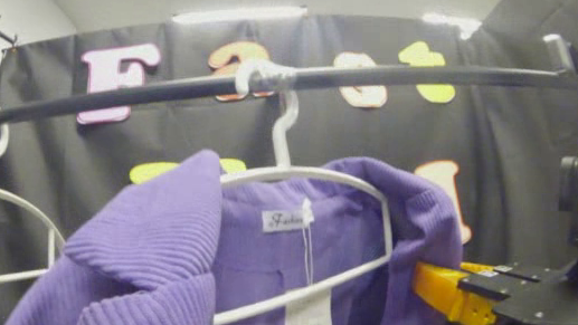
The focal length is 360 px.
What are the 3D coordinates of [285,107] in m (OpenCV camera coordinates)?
(-0.001, -0.048, 0.281)

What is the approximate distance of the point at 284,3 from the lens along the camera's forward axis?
277.5cm

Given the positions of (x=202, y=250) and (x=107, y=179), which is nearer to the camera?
(x=202, y=250)

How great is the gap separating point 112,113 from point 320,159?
0.641 metres

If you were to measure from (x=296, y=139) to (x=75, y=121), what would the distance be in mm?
688

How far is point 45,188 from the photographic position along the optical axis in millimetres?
874

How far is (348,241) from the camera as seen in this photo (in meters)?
0.305

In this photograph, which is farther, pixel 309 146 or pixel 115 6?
pixel 115 6

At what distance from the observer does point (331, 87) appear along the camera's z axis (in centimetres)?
28.8

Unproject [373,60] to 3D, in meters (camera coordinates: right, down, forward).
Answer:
(0.310, -0.366, 1.138)

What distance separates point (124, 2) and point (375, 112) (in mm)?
2491

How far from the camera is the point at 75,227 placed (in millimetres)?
853

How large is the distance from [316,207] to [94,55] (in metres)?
1.137

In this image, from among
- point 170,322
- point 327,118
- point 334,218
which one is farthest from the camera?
point 327,118

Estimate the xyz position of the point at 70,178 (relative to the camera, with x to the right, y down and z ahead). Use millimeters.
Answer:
(-630, 52, 900)

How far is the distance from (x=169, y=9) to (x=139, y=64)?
200.4 cm

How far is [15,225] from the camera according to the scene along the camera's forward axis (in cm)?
78.3

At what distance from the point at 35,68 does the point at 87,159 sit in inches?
19.98

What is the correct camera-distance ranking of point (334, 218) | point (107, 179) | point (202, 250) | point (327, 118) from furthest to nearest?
point (327, 118) → point (107, 179) → point (334, 218) → point (202, 250)

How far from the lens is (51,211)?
2.819ft

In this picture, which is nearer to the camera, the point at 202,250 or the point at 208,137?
the point at 202,250

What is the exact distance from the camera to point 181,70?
108.8cm

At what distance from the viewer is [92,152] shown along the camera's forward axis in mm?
937
